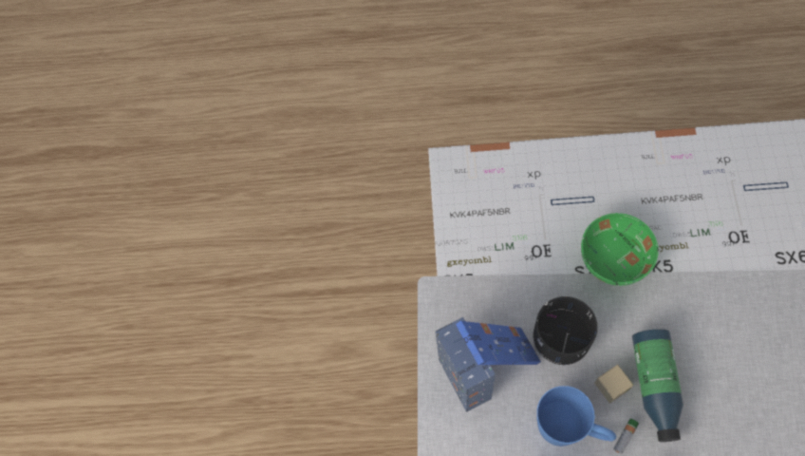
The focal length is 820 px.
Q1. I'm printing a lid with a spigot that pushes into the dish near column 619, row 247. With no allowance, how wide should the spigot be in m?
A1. Approx. 0.108 m

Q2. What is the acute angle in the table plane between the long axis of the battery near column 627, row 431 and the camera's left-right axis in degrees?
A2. Approx. 56°

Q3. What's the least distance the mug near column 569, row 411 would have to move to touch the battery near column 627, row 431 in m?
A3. Approx. 0.018 m

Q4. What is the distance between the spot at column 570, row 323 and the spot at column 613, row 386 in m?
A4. Approx. 0.117 m

